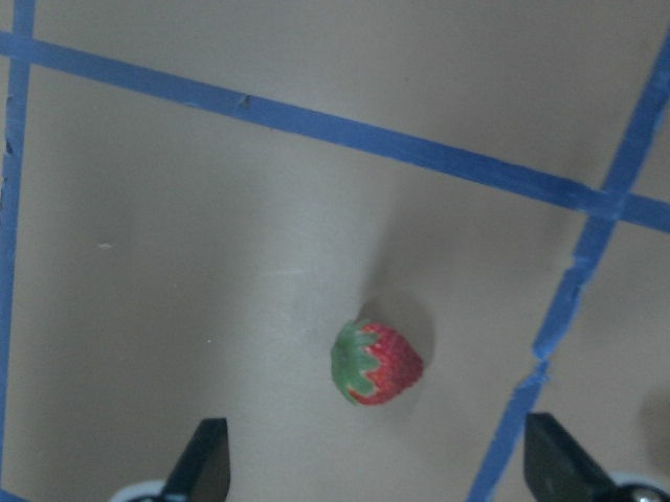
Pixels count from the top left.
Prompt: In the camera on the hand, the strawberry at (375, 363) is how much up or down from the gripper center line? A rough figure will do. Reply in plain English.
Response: In the tool frame, the up-or-down offset from the tool line to the strawberry at (375, 363) is 18 mm up.

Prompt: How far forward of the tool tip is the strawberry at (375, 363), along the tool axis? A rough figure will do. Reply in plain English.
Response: Projected onto the approach axis, the distance from the fingertips to the strawberry at (375, 363) comes to 12 mm.

